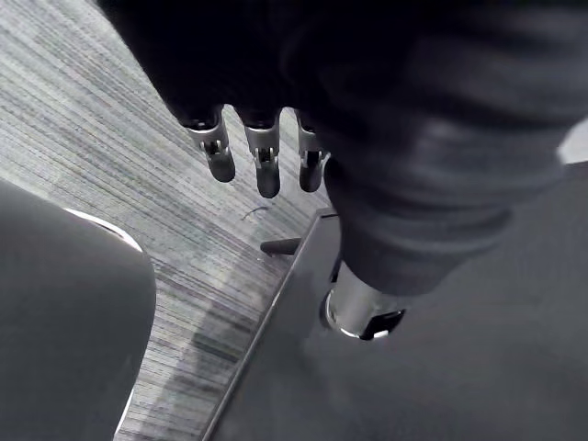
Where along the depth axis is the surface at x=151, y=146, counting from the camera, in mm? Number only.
488
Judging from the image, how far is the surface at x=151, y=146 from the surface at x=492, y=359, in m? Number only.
0.542
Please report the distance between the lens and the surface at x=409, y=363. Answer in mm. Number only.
207
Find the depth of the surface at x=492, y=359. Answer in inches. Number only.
6.7
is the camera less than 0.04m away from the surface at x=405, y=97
No
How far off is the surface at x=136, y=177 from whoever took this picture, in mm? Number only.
478
